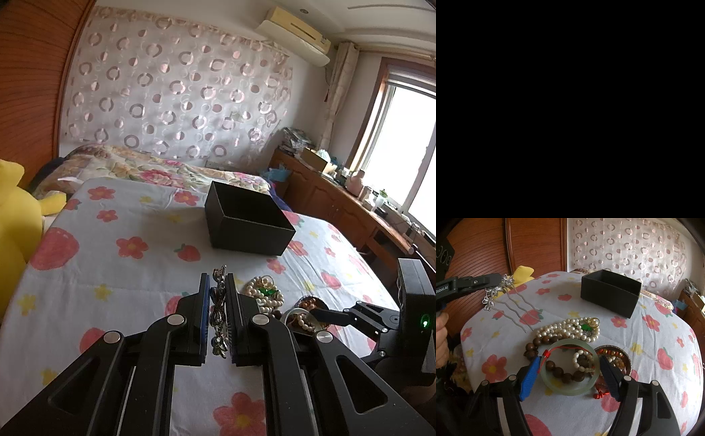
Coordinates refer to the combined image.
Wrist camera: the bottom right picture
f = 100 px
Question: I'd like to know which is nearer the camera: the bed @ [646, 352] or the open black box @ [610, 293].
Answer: The bed

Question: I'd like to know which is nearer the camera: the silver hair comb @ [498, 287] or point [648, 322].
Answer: The silver hair comb @ [498, 287]

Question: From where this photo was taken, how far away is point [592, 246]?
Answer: About 1.433 m

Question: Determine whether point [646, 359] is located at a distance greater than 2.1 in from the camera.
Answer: Yes

